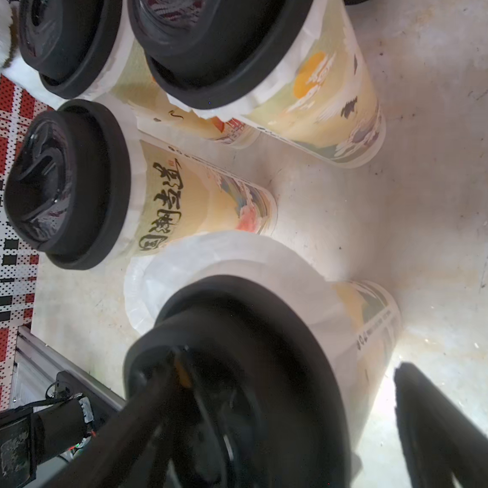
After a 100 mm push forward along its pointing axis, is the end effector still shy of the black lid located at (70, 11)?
Yes

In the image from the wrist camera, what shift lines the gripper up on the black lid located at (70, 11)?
Left 118 mm and up 117 mm

